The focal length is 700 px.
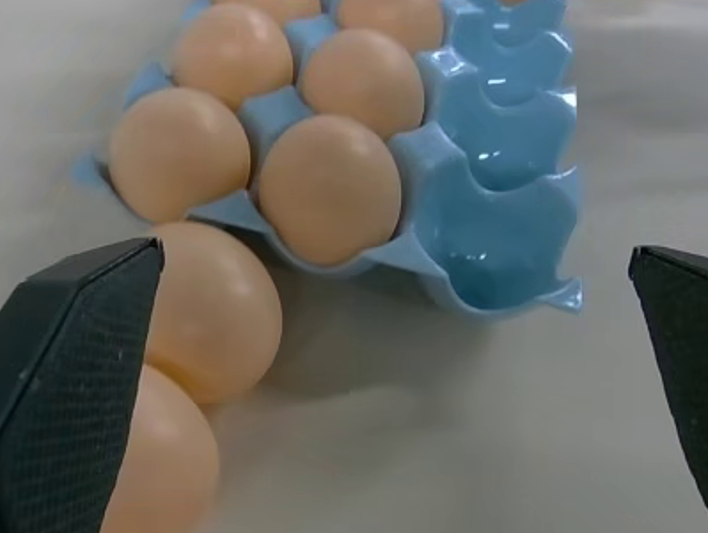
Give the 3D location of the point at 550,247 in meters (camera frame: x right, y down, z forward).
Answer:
(0.056, -0.005, 0.198)

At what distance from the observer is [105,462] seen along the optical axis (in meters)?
0.082

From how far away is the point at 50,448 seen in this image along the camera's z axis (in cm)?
6.7

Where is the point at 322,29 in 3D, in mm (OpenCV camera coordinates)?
(-11, -85, 245)

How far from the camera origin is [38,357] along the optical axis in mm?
66

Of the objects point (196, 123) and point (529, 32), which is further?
point (529, 32)

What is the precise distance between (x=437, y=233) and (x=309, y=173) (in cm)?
4.3

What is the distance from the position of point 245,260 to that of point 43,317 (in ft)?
0.312

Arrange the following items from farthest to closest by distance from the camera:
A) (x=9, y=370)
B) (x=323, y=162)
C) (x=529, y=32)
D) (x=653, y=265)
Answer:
(x=529, y=32) → (x=323, y=162) → (x=653, y=265) → (x=9, y=370)

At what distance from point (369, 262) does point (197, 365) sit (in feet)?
0.173

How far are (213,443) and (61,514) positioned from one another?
80 millimetres

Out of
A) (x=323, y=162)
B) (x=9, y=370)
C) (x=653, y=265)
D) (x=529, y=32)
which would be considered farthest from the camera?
(x=529, y=32)

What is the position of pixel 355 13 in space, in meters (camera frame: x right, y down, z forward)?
(0.001, -0.090, 0.243)

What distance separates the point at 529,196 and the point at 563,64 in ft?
0.284

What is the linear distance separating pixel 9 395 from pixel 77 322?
0.012 m

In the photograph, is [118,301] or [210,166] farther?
[210,166]

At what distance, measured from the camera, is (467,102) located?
23.8 cm

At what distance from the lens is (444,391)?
18.4cm

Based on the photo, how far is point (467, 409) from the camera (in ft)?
0.591

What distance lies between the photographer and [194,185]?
18.1 cm

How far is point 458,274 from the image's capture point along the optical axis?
19.7cm

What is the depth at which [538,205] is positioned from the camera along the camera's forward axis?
20.3cm
